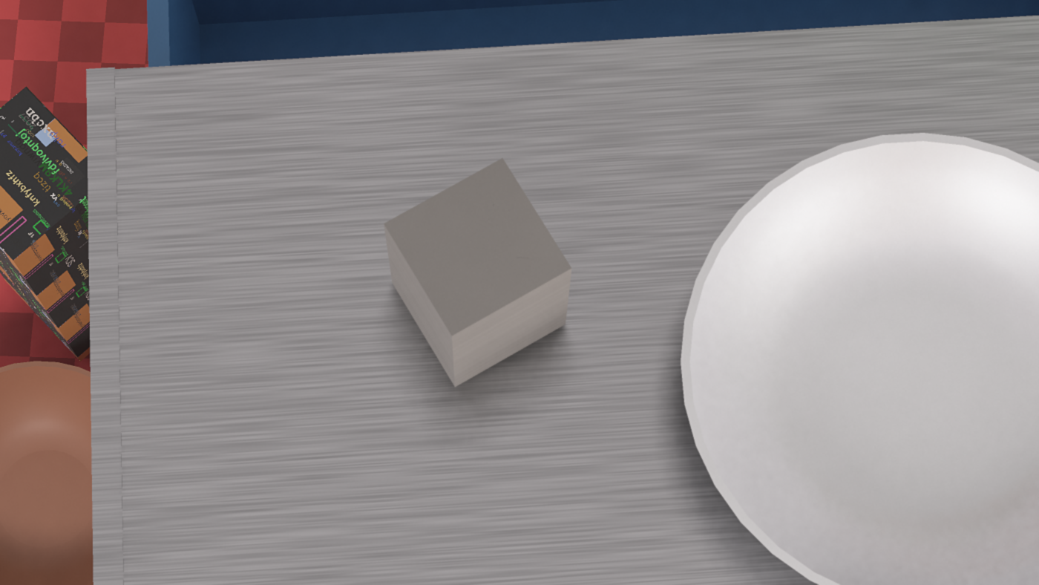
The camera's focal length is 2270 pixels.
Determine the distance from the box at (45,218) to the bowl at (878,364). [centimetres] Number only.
55.6
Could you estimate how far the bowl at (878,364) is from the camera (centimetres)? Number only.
77.7
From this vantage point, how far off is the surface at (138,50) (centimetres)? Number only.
143.5
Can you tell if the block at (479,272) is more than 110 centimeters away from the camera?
No.
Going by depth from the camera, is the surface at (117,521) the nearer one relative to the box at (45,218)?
Yes.
